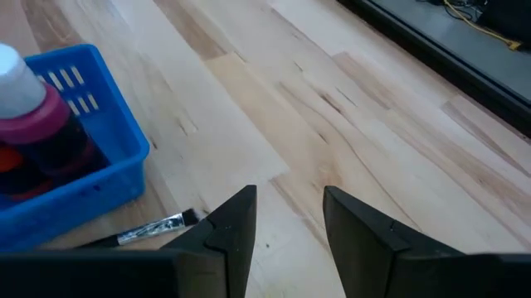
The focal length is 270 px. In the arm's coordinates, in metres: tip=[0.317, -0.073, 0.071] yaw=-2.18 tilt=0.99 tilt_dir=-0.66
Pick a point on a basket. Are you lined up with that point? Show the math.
Basket: at (36, 219)
Spot straight below the gripper: (270, 255)
Error right in the image ~ -0.127 m
Error up in the image ~ 0.003 m
Image right, in the arm's axes = (cos(yaw), sin(yaw)) = (cos(-2.18), sin(-2.18)) = (-0.572, -0.820)
Image up, in the arm's axes = (-sin(yaw), cos(yaw)) = (0.820, -0.572)
Move = error right * image right + error up * image up = -0.127 * (-0.572, -0.820) + 0.003 * (0.820, -0.572) = (0.075, 0.102) m
Target = tip + move = (0.317, -0.073) + (0.075, 0.102) = (0.392, 0.029) m
Distance to move = sqrt(0.075**2 + 0.102**2) = 0.127 m
Lined up (within 0.02 m)? 0.127 >= 0.02, so no
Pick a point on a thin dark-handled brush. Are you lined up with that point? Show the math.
Thin dark-handled brush: at (183, 219)
Spot straight below the gripper: (270, 255)
Error right in the image ~ -0.060 m
Error up in the image ~ 0.020 m
Image right, in the arm's axes = (cos(yaw), sin(yaw)) = (cos(-2.18), sin(-2.18)) = (-0.572, -0.820)
Image up, in the arm's axes = (-sin(yaw), cos(yaw)) = (0.820, -0.572)
Move = error right * image right + error up * image up = -0.060 * (-0.572, -0.820) + 0.020 * (0.820, -0.572) = (0.051, 0.038) m
Target = tip + move = (0.317, -0.073) + (0.051, 0.038) = (0.368, -0.035) m
Distance to move = sqrt(0.051**2 + 0.038**2) = 0.064 m
Lined up (within 0.02 m)? 0.064 >= 0.02, so no
